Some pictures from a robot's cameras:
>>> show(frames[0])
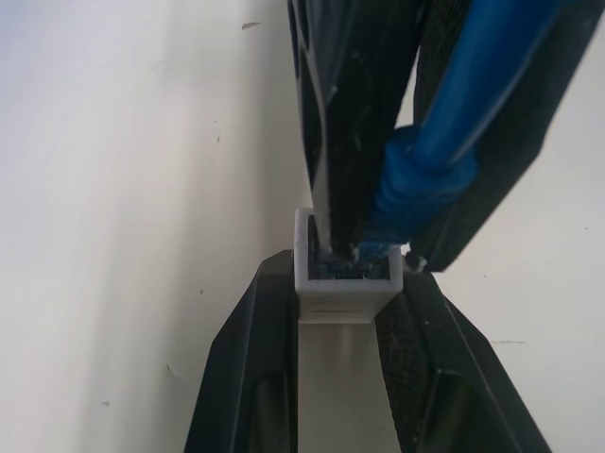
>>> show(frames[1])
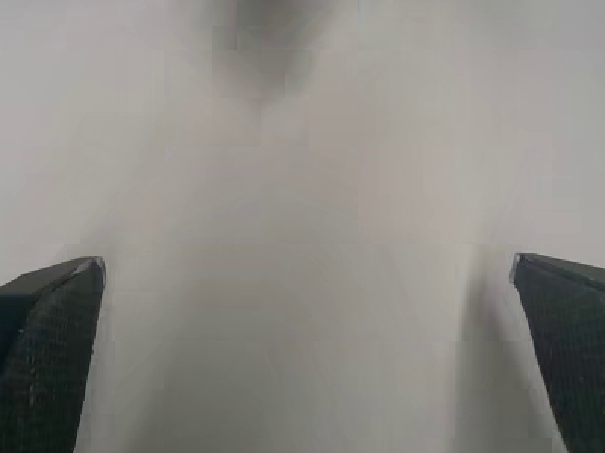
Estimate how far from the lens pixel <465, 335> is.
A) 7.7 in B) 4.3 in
B) 4.3 in

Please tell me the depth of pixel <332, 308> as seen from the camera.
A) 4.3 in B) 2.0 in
A) 4.3 in

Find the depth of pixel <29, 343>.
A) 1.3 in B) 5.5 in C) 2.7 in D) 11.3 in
C) 2.7 in

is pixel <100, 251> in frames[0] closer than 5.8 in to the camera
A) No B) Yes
B) Yes

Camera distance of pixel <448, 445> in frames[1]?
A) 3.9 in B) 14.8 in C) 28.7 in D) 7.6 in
A) 3.9 in

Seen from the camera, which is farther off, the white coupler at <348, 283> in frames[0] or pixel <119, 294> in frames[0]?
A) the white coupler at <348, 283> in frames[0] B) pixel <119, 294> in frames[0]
B) pixel <119, 294> in frames[0]

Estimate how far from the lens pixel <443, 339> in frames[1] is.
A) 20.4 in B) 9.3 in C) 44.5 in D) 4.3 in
D) 4.3 in

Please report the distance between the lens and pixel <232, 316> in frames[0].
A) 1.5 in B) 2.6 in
B) 2.6 in

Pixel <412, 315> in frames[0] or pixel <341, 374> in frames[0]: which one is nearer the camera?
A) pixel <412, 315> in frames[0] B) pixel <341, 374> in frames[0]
A) pixel <412, 315> in frames[0]

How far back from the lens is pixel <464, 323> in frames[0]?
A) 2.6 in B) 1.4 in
A) 2.6 in

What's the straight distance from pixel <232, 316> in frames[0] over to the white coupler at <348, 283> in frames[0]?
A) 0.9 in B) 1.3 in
A) 0.9 in

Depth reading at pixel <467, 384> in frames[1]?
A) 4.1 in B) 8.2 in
A) 4.1 in

